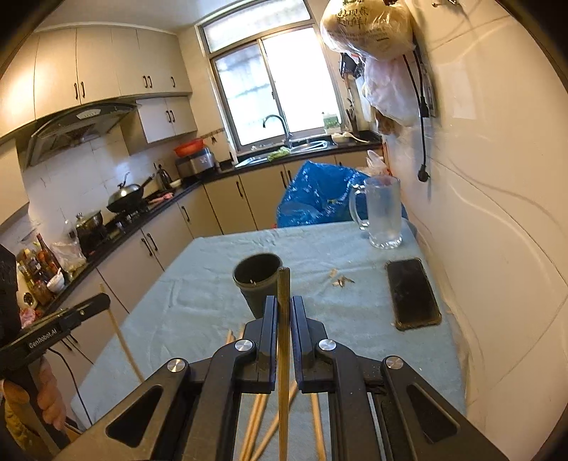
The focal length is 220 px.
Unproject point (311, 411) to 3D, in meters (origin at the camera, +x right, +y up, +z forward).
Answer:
(0.039, -0.209, 0.215)

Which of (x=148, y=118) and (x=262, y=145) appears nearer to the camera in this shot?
(x=148, y=118)

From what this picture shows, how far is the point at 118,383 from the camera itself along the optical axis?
276 millimetres

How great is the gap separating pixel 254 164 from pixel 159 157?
1.08m

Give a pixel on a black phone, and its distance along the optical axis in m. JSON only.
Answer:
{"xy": [412, 292], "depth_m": 0.319}

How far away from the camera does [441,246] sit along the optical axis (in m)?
0.51

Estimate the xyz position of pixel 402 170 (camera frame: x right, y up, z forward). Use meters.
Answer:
(0.564, 0.349, 0.854)

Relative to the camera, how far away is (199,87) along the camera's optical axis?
1693 mm

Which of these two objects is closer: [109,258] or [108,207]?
[109,258]

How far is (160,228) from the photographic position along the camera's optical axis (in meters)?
1.27

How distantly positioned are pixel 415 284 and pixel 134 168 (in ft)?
6.92

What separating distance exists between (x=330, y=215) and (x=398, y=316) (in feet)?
1.38

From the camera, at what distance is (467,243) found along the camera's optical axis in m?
0.35

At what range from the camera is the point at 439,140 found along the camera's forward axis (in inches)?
15.70

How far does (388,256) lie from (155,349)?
524 mm

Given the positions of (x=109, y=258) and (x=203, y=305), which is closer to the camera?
(x=203, y=305)

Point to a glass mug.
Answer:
(383, 216)

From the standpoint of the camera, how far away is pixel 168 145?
1882mm

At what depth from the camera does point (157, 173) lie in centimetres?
176.4
